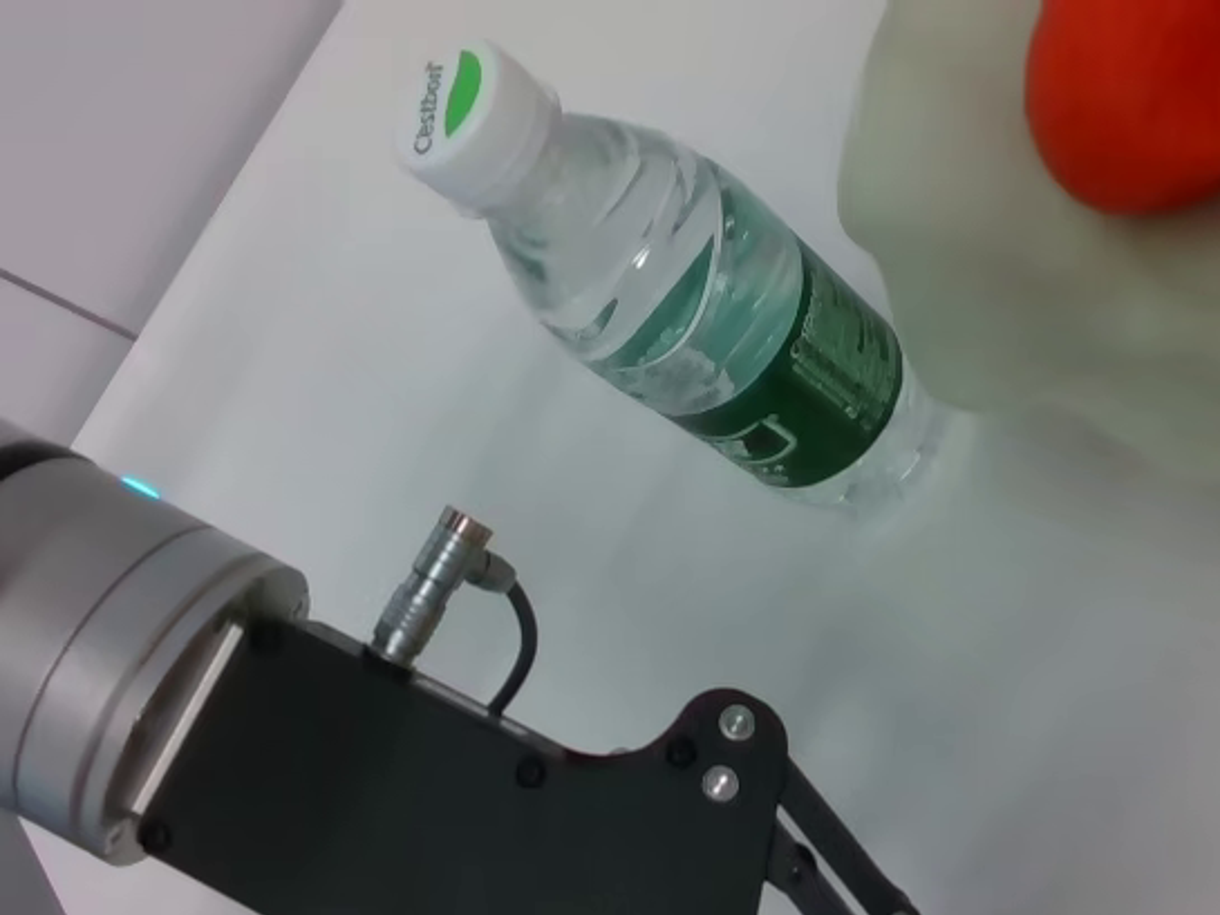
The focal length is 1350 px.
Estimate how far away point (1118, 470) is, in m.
0.363
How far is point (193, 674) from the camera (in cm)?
21.7
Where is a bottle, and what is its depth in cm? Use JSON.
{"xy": [674, 285], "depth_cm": 31.5}
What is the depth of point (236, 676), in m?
0.219
